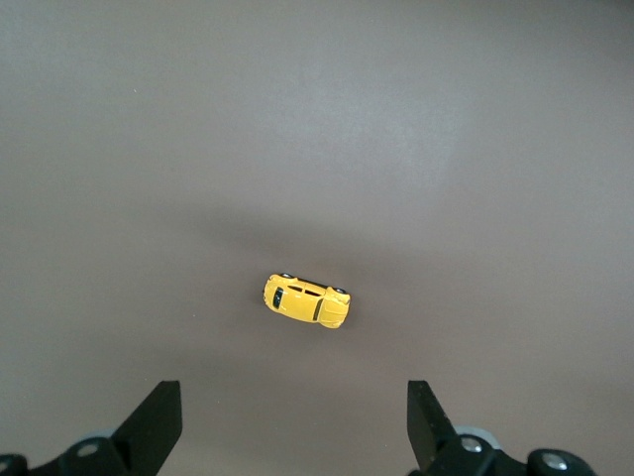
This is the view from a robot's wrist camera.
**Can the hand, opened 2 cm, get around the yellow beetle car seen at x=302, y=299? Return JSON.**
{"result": false}

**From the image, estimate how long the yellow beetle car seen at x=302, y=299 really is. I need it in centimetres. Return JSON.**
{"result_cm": 10}

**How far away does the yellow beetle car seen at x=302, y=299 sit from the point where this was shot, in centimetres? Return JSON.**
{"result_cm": 45}

